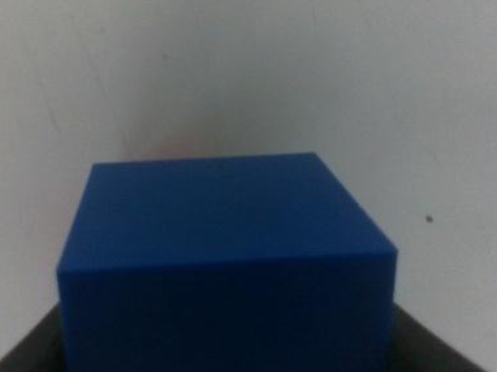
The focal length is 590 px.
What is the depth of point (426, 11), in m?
0.268
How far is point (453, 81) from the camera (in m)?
0.272
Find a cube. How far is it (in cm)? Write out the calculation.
Pixel: (225, 269)
Endpoints: (59, 287), (393, 287)
Span in pixels = 393 - 59 = 334 px
True span ≈ 6.2 cm
Distance = focal length * true span / span in pixels = 590 * 6.2 / 334 = 11.0 cm
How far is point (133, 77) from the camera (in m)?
0.257
